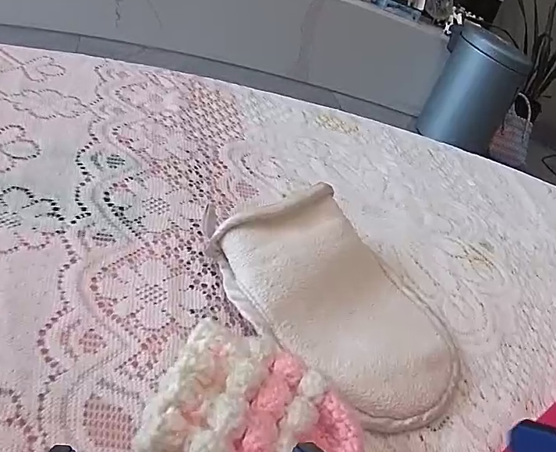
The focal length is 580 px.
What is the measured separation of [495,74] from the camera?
1605 millimetres

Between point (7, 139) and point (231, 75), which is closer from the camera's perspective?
point (7, 139)

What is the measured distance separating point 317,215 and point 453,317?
0.387 feet

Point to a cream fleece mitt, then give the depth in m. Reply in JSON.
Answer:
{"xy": [336, 312], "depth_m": 0.321}

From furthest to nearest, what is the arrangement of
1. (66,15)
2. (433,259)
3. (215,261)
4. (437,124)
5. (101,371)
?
(437,124) > (66,15) > (433,259) > (215,261) > (101,371)

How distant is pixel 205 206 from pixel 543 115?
2.34m

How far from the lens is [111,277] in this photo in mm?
289

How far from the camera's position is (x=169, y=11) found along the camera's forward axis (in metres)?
1.55

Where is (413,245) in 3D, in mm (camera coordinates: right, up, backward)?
(100, -12, -422)

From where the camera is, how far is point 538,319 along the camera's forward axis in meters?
0.42

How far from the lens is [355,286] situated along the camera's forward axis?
33.9 centimetres

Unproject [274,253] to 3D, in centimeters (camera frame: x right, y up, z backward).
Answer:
(-0.2, -1.5, -31.6)

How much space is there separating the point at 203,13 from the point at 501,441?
59.09 inches

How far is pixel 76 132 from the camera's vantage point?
37.6 centimetres

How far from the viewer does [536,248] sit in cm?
51.4

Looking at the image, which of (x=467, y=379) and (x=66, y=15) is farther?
(x=66, y=15)

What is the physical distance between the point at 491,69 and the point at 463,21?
0.29 m

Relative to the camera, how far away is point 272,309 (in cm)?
29.8
